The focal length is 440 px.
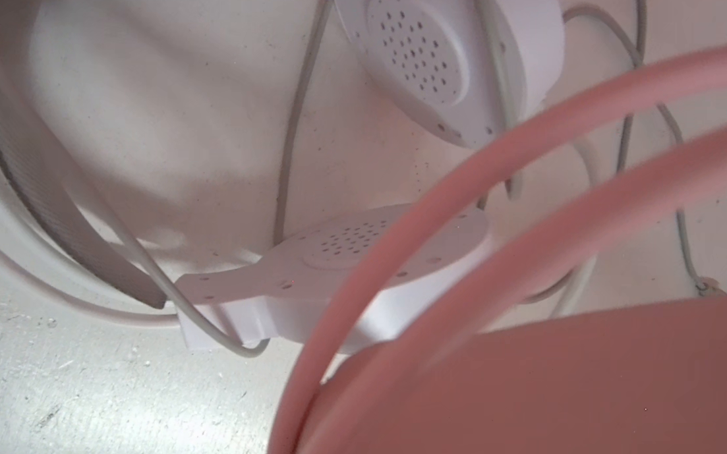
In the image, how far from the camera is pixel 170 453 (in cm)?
21.3

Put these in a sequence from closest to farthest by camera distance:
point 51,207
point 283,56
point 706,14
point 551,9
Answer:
point 51,207 → point 551,9 → point 283,56 → point 706,14

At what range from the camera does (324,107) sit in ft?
0.746

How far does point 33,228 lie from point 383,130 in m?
0.175

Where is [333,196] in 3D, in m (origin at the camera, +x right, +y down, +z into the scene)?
(-0.018, -0.015, 0.238)

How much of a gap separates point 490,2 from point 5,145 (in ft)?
0.501

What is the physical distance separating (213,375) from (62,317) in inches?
3.14

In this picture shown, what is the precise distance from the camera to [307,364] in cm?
7.4

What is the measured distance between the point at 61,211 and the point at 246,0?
120 millimetres

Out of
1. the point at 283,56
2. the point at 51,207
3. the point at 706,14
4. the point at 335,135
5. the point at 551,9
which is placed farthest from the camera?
the point at 706,14

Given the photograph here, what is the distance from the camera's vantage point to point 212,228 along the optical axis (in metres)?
0.206

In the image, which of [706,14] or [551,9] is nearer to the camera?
[551,9]

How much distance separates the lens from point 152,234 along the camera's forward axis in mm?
191

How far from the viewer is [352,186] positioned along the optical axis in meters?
0.244

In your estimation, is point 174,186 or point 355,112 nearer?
point 174,186

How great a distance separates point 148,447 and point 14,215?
12.6 cm

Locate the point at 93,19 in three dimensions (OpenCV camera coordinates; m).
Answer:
(-0.109, -0.078, 0.167)

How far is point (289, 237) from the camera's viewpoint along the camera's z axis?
0.225m

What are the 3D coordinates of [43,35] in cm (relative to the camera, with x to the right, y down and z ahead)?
(-12.5, -7.1, 15.8)

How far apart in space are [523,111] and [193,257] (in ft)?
0.486

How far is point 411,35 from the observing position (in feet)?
0.589

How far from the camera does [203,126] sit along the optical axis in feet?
0.645
